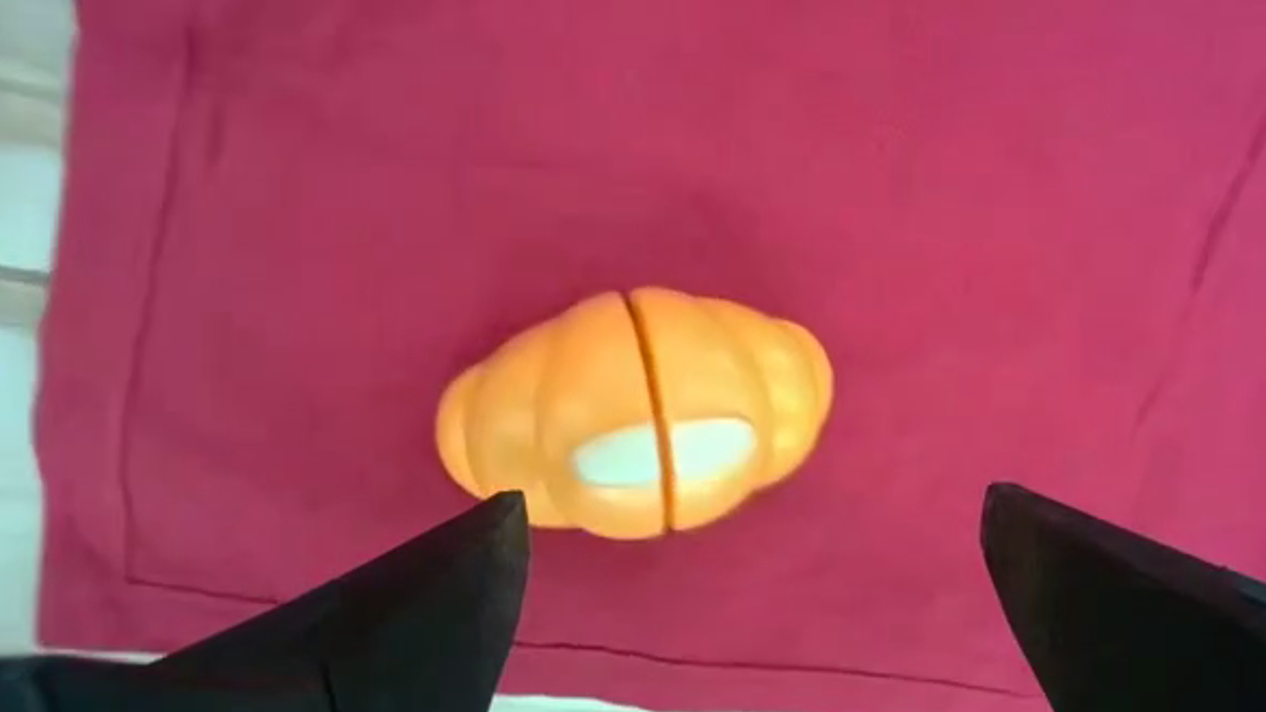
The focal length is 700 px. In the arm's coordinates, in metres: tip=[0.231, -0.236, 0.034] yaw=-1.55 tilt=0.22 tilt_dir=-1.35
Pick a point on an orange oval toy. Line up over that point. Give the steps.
Orange oval toy: pixel (637, 412)
Spot straight below the gripper: (732, 485)
Error right in the picture ≈ -0.016 m
Error up in the picture ≈ 0.014 m
Picture right, in the arm's axes = (cos(yaw), sin(yaw)) = (cos(-1.55), sin(-1.55)) = (0.021, -1.000)
Picture up, in the arm's axes = (-sin(yaw), cos(yaw)) = (1.000, 0.021)
Move = error right · picture right + error up · picture up = -0.016 · (0.021, -1.000) + 0.014 · (1.000, 0.021) = (0.014, 0.016) m
Target = tip + move = (0.231, -0.236) + (0.014, 0.016) = (0.245, -0.220) m
Length of the move = √(0.014² + 0.016²) = 0.021 m
Lined up before moving (within 0.02 m)? 0.021 ≥ 0.02, so no
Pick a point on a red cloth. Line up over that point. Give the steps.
Red cloth: pixel (1029, 195)
Spot straight below the gripper: (732, 485)
Error right in the picture ≈ 0.077 m
Error up in the picture ≈ 0.046 m
Picture right, in the arm's axes = (cos(yaw), sin(yaw)) = (cos(-1.55), sin(-1.55)) = (0.021, -1.000)
Picture up, in the arm's axes = (-sin(yaw), cos(yaw)) = (1.000, 0.021)
Move = error right · picture right + error up · picture up = 0.077 · (0.021, -1.000) + 0.046 · (1.000, 0.021) = (0.048, -0.076) m
Target = tip + move = (0.231, -0.236) + (0.048, -0.076) = (0.279, -0.312) m
Length of the move = √(0.048² + (-0.076)²) = 0.090 m
Lined up before moving (within 0.02 m)? 0.090 ≥ 0.02, so no
